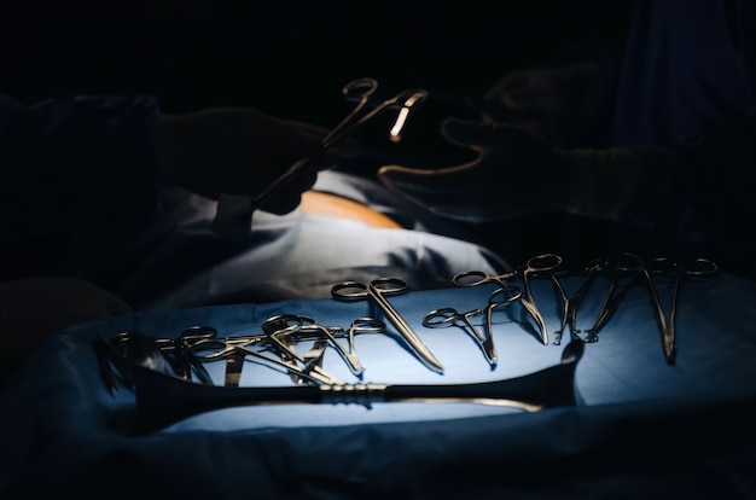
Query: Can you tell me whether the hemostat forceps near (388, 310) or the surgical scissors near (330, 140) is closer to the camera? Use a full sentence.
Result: Checking the hemostat forceps near (388, 310) against the surgical scissors near (330, 140), the one with less depth is the hemostat forceps.
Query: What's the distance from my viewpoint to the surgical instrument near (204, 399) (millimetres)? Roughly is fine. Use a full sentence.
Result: The distance from the camera to the surgical instrument near (204, 399) comes out to 664 mm.
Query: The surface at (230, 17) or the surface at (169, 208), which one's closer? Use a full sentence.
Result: Between the surface at (169, 208) and the surface at (230, 17), the one more in the foreground is the surface at (169, 208).
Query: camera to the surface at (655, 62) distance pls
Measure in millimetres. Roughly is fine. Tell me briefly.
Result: The scene depth at the surface at (655, 62) is 1233 mm.
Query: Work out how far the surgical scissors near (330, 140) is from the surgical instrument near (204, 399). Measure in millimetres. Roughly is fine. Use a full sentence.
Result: Measured point to point, the surgical scissors near (330, 140) and the surgical instrument near (204, 399) are 396 mm apart.
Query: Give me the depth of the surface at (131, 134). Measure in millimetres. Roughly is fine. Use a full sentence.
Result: Looking through the camera, the surface at (131, 134) is about 1090 mm away.
